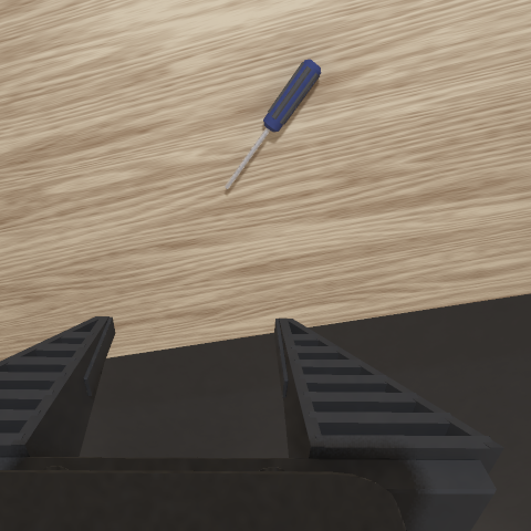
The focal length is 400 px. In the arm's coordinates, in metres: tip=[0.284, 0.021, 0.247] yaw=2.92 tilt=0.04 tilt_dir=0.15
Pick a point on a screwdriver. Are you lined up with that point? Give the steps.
Screwdriver: pixel (284, 106)
Where the gripper would land: (232, 118)
Offset right in the image ≈ 0.042 m
Offset up in the image ≈ 0.013 m
Image right, in the arm's axes = (cos(yaw), sin(yaw)) = (cos(2.92), sin(2.92)) = (-0.976, 0.220)
Image up, in the arm's axes = (-sin(yaw), cos(yaw)) = (-0.220, -0.976)
Move = offset right · image right + offset up · image up = 0.042 · (-0.976, 0.220) + 0.013 · (-0.220, -0.976) = (-0.044, -0.003) m
New position = tip + move = (0.284, 0.021) + (-0.044, -0.003) = (0.240, 0.018) m
Distance to move = √((-0.044)² + (-0.003)²) = 0.044 m
Lined up (within 0.02 m)? 0.044 ≥ 0.02, so no
